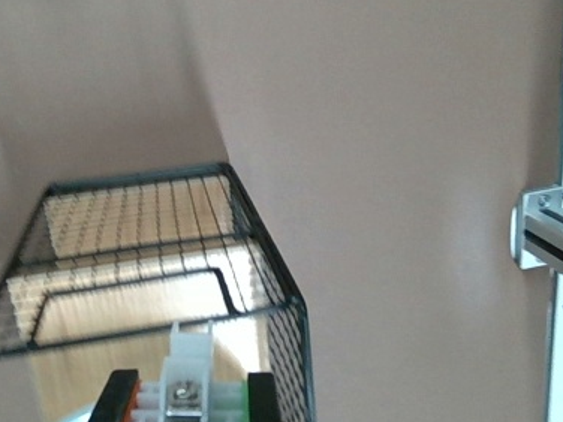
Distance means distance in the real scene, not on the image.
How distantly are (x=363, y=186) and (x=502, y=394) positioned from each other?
0.992 feet

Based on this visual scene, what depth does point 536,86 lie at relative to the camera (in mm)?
541

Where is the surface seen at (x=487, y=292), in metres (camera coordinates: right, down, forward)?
(0.206, 0.082, 0.605)

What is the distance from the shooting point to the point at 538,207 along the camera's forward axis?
1.882 ft

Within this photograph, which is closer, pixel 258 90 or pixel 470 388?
pixel 258 90

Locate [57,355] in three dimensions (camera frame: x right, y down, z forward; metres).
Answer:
(-0.141, 0.091, 0.353)

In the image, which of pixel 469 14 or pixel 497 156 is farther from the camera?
pixel 497 156

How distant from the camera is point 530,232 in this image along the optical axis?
0.570 m

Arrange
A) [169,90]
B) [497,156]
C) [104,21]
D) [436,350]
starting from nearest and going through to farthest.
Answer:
[104,21] < [169,90] < [497,156] < [436,350]

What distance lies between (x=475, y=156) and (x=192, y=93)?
0.267m

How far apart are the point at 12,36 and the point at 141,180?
0.493ft

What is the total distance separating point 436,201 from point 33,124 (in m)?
0.365

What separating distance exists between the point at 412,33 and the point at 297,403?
1.079 ft

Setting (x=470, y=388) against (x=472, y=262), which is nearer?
(x=472, y=262)

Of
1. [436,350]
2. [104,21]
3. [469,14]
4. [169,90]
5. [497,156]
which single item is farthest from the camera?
[436,350]

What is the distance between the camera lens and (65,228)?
397 millimetres

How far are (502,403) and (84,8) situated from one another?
58.4 cm

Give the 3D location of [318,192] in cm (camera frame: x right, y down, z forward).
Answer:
(3.2, -1.7, 52.7)

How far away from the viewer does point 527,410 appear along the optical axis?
672mm

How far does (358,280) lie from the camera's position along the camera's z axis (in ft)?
1.860

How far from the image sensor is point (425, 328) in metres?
0.603

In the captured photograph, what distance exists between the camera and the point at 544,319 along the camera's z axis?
634mm

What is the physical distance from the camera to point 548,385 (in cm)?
66.8
